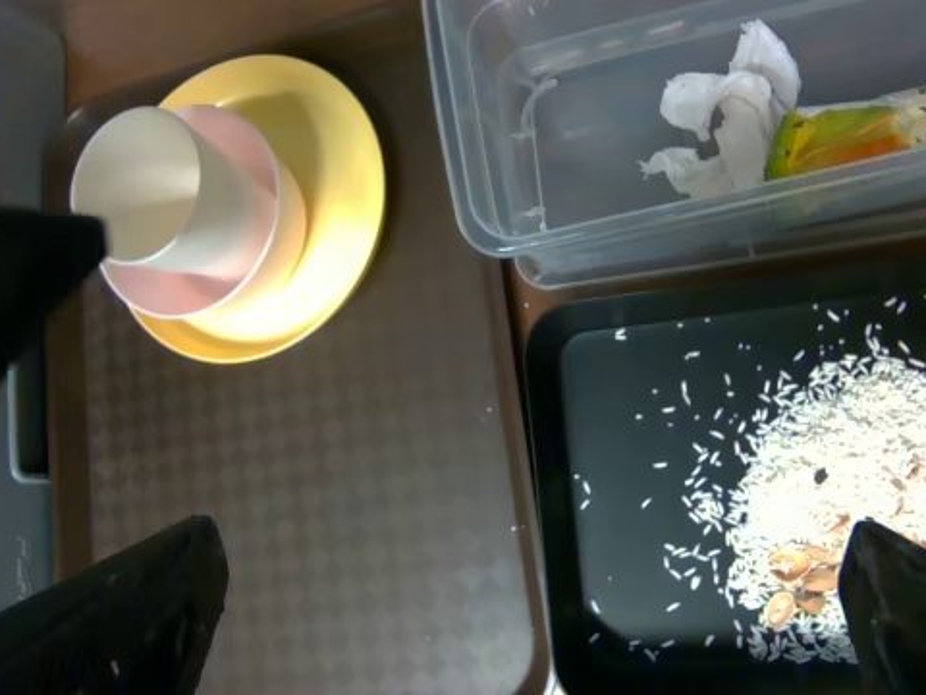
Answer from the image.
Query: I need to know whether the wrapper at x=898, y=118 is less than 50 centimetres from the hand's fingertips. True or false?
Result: True.
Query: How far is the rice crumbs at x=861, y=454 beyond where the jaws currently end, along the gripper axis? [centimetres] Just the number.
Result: 17.2
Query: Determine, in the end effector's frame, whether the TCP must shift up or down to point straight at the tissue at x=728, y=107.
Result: up
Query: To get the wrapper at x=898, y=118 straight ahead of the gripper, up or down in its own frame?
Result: up
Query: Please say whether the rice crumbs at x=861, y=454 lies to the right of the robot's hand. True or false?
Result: True.
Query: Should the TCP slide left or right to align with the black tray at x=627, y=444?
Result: right
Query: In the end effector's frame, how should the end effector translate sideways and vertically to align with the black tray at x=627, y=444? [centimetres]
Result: right by 5.1, down by 10.6
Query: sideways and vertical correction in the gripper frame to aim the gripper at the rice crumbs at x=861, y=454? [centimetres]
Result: right by 15.6, down by 9.6
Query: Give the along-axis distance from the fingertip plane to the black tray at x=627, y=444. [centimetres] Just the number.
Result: 19.5
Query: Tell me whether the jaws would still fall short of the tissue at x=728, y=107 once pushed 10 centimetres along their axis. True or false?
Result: True.
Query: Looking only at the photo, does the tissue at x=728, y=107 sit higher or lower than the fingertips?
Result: Higher.
